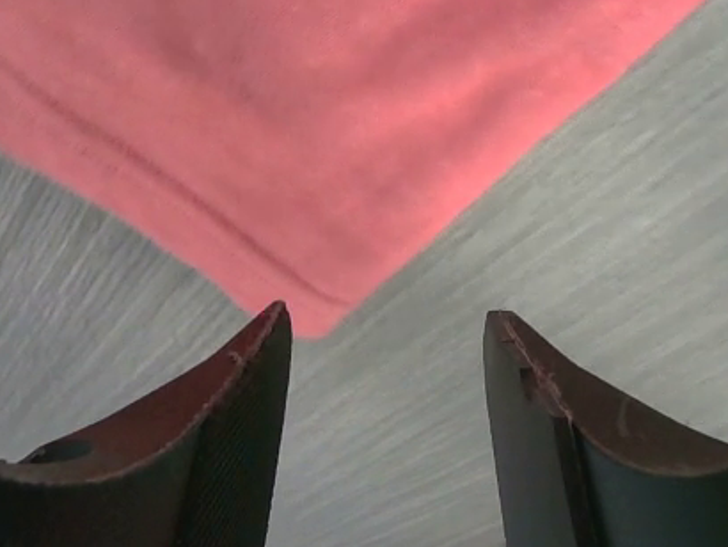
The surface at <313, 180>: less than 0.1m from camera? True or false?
False
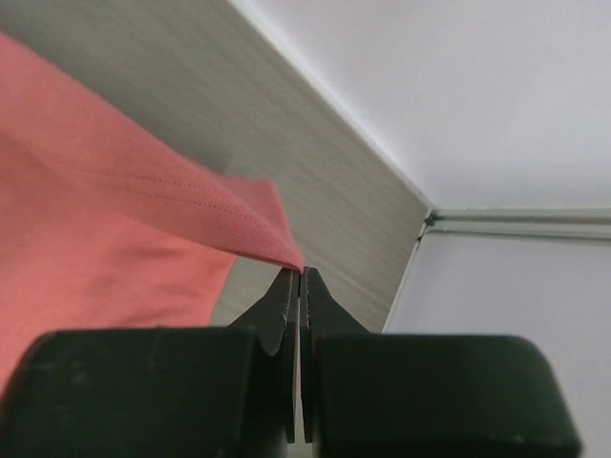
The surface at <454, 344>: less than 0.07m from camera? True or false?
True
